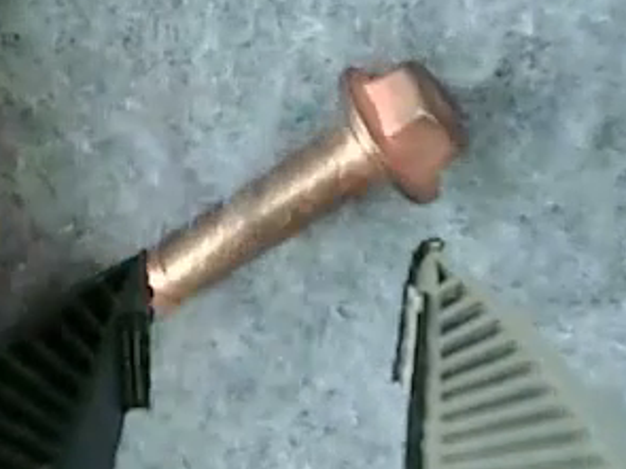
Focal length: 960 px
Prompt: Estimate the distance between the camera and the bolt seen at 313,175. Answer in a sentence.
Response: The bolt seen at 313,175 sits about 138 millimetres away.

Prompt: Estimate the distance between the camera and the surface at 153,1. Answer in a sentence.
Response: The surface at 153,1 sits about 132 millimetres away.

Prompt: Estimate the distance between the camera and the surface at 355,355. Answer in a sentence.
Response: The surface at 355,355 sits about 159 millimetres away.

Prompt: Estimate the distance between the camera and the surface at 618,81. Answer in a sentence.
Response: The surface at 618,81 sits about 137 millimetres away.

